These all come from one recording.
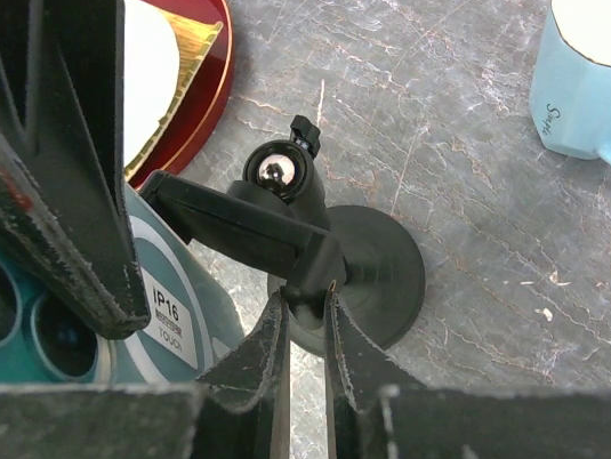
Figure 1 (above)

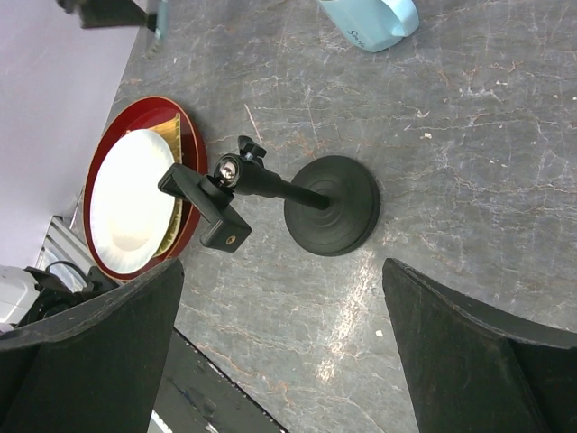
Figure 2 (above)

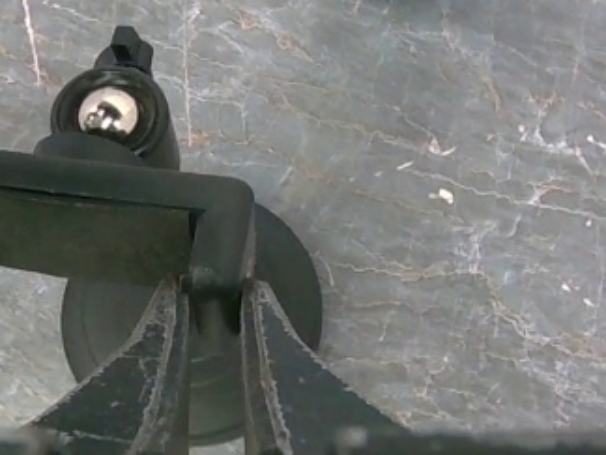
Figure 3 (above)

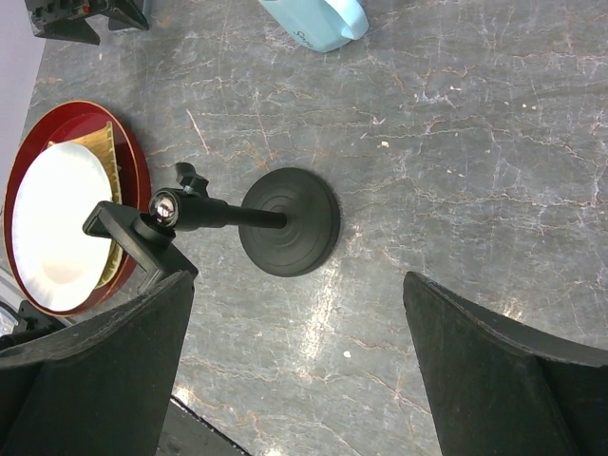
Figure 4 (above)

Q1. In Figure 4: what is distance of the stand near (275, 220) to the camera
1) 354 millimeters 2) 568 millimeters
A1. 1

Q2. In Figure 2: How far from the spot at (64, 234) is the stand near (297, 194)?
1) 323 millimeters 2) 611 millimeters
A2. 2

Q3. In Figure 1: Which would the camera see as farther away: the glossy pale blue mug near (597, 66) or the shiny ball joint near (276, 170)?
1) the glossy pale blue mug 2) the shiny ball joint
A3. 1

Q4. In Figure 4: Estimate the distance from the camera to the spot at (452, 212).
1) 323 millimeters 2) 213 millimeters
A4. 1

